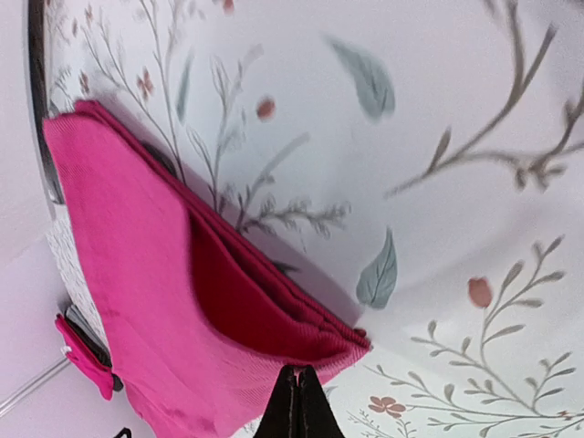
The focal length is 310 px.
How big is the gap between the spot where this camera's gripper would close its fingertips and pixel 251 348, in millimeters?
46

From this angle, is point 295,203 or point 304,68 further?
point 295,203

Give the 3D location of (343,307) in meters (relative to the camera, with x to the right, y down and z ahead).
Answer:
(0.018, 0.033, 0.110)

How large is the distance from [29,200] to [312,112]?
29.9cm

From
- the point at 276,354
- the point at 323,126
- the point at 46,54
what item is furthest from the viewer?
the point at 46,54

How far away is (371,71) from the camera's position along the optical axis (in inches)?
2.73

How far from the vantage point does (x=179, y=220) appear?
0.425 feet

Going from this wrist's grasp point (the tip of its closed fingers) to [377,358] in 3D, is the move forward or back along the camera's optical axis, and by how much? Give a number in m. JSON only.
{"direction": "forward", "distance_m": 0.019}

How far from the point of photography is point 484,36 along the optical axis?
0.168ft

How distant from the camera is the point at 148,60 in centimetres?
11.2

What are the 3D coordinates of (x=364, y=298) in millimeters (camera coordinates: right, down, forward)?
(24, 28, 103)

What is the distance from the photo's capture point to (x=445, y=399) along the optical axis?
0.101 m

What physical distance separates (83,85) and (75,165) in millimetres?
55

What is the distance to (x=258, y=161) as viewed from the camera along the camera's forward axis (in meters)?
0.102

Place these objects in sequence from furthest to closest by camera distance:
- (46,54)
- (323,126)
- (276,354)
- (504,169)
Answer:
(46,54) > (276,354) > (323,126) > (504,169)

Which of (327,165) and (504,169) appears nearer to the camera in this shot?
(504,169)

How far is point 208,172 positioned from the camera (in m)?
0.119

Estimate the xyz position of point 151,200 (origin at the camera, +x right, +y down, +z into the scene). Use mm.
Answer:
(-68, -8, 138)

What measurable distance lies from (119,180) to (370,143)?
13.2 centimetres

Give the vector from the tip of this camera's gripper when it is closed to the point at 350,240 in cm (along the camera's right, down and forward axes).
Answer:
(1.6, -4.5, 0.2)

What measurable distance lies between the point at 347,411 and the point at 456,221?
125 mm

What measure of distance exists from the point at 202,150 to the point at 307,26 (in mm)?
63

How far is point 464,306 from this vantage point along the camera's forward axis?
0.268ft

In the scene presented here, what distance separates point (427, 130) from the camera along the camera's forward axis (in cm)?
6.8

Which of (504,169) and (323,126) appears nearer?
(504,169)

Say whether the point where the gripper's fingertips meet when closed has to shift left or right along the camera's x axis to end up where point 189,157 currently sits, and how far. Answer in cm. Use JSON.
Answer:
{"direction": "left", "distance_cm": 4.4}

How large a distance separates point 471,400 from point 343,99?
118mm
